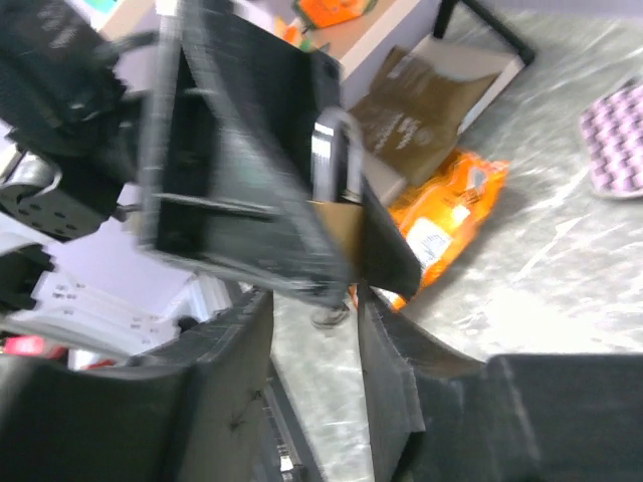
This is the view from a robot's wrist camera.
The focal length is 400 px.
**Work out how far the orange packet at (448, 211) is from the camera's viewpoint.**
Measured from the camera, the orange packet at (448, 211) is 0.50 meters away.

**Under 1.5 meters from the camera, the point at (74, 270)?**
Yep.

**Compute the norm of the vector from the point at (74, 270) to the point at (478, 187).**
In the real scene, the point at (74, 270) and the point at (478, 187) are separated by 0.77 meters, point to point.

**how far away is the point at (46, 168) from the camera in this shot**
The range from the camera to the point at (46, 168) is 0.23 meters.

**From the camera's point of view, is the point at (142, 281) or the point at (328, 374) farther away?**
Comparing the point at (328, 374) with the point at (142, 281), the object at greater depth is the point at (142, 281).

